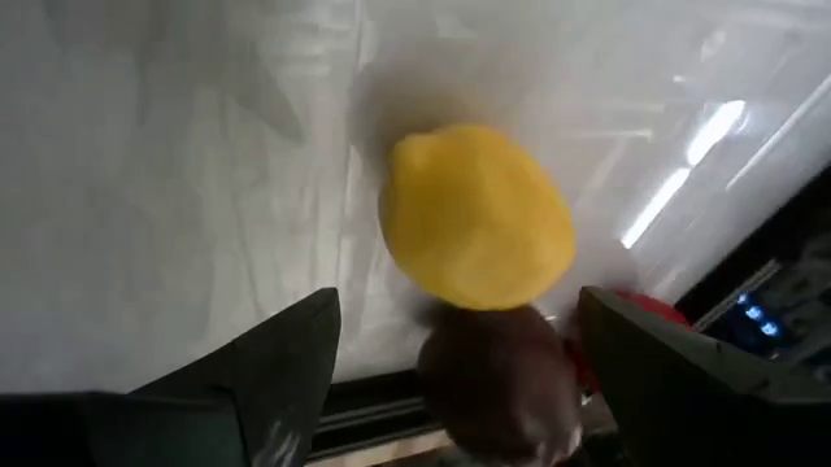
quick check: the dark-red apple left or right of the tool tip
Reply in plain English.

Right.

in gripper-cam coordinates, is the yellow lemon an up move or a down move? Reply in plain English.

Up from the camera's view.

depth from camera for the yellow lemon
Measure in cm. Roughly is fine. Reply in plain English.

10 cm from the camera.

According to the camera on the gripper, do we move up or down to point at the dark-red apple? Reply in plain English.

Move down in the image.

